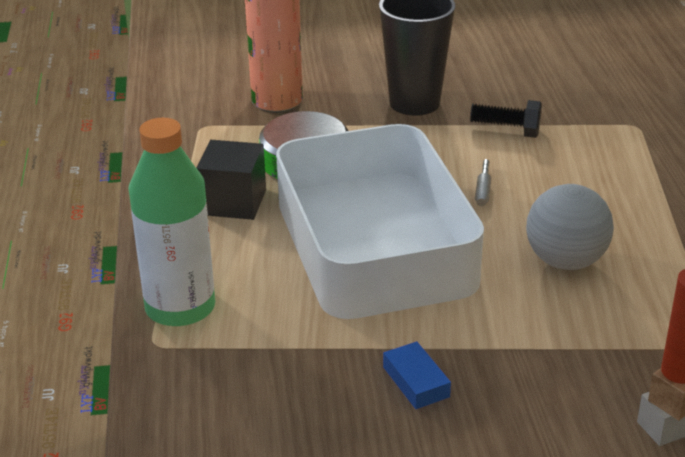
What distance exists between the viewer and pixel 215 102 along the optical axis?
1.262 metres

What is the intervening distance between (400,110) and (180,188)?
1.281ft

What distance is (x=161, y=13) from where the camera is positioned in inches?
56.61

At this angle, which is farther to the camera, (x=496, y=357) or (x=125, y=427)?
(x=496, y=357)

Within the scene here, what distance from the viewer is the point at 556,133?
120.2cm

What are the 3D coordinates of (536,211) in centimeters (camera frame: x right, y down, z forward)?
(15.9, -1.4, 99.4)

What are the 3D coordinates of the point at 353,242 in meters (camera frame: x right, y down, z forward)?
(0.010, 0.012, 1.051)

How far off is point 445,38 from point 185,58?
314mm

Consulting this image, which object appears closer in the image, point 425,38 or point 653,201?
point 653,201

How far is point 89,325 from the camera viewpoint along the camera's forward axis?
2079 millimetres

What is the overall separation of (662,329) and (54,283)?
144.0 centimetres

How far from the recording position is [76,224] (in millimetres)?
2325

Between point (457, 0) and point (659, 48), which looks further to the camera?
point (457, 0)

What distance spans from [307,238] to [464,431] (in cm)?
21.6

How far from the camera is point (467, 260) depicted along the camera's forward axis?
970mm

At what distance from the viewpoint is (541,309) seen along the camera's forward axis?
978mm

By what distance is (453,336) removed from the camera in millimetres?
952

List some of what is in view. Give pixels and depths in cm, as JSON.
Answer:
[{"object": "bin", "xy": [376, 218], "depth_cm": 108.1}, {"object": "bolt", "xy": [510, 116], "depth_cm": 119.1}]
